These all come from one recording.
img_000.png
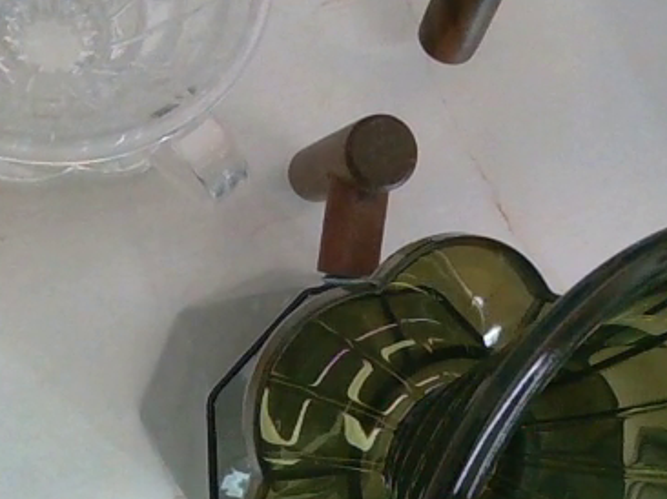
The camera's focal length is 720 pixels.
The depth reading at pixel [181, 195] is 25.3 centimetres.
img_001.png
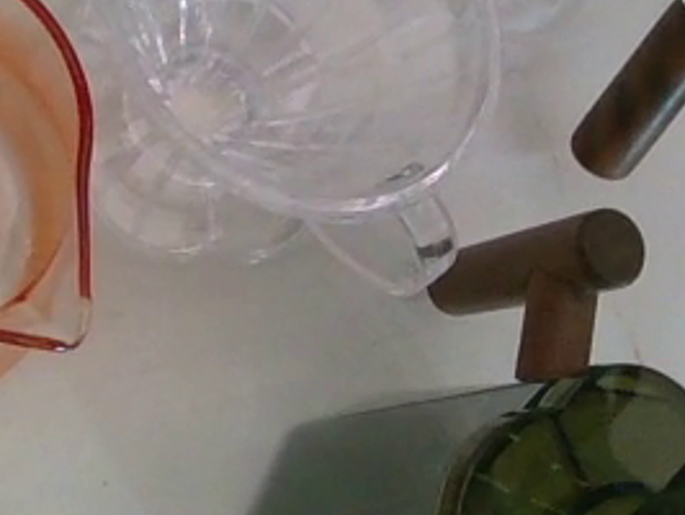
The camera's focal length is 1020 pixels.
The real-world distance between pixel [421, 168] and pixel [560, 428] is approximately 6.7 centimetres.
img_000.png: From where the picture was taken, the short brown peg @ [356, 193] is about 18.9 centimetres away.
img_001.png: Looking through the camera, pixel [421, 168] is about 24.5 centimetres away.
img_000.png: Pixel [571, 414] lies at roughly 15.1 centimetres from the camera.
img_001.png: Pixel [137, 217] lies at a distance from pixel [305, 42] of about 7.2 centimetres.
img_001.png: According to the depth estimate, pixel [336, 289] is 31.4 centimetres from the camera.
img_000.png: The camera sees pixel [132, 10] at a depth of 25.2 centimetres.
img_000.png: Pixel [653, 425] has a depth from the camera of 13.9 centimetres.
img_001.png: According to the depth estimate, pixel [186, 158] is 21.3 centimetres from the camera.
